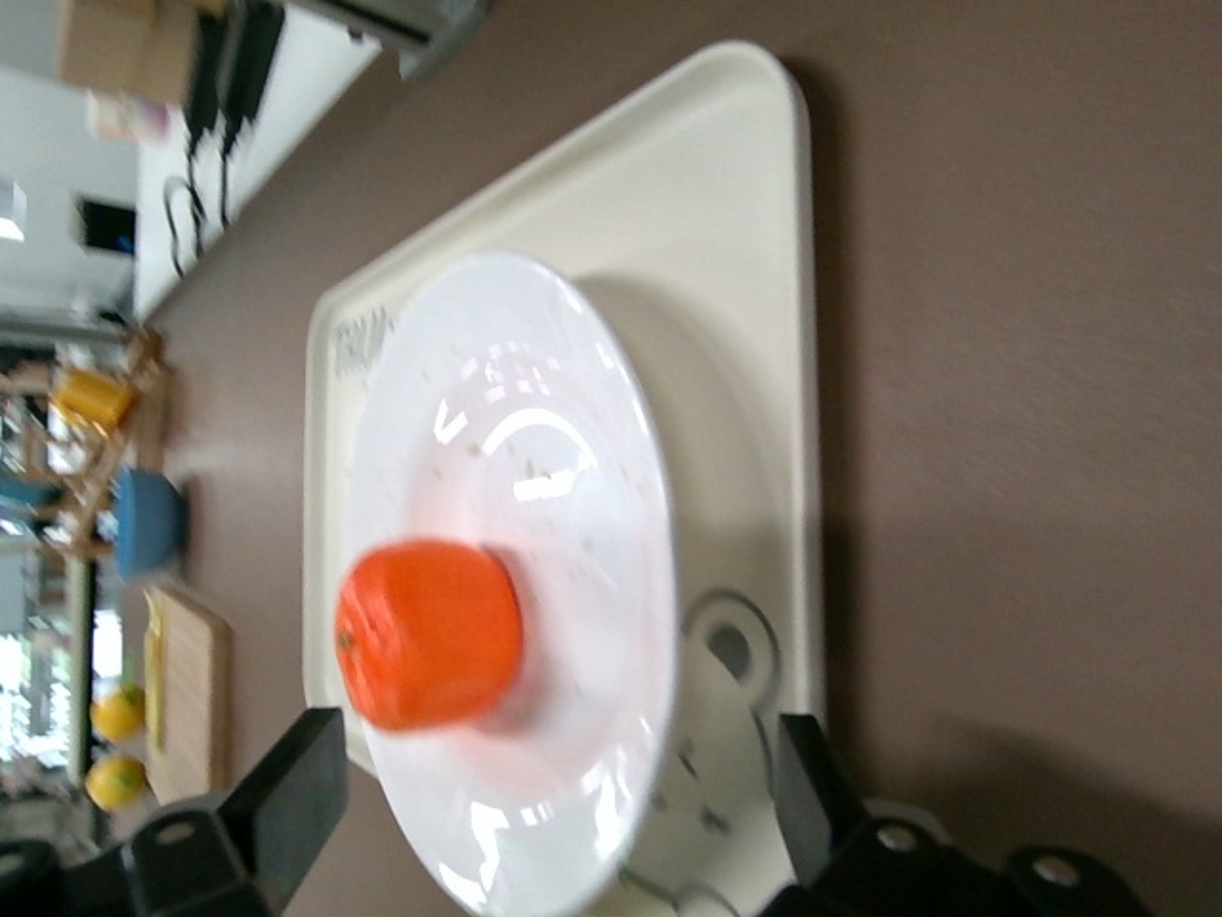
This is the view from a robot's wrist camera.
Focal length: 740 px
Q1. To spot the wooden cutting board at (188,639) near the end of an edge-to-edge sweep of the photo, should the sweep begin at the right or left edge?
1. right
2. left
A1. 1. right

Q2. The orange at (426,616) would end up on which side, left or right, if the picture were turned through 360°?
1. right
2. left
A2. 2. left

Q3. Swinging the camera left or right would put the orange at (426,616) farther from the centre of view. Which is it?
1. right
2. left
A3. 1. right

